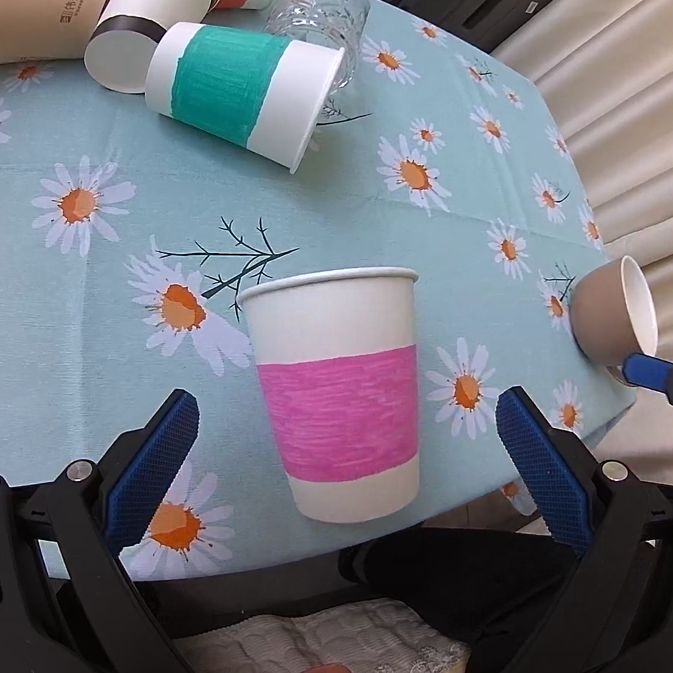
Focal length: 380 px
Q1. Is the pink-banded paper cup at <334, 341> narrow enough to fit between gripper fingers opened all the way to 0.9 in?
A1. No

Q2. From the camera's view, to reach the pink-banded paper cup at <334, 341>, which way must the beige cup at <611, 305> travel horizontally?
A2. left

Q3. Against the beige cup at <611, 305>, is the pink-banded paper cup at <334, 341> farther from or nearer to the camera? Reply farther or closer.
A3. closer

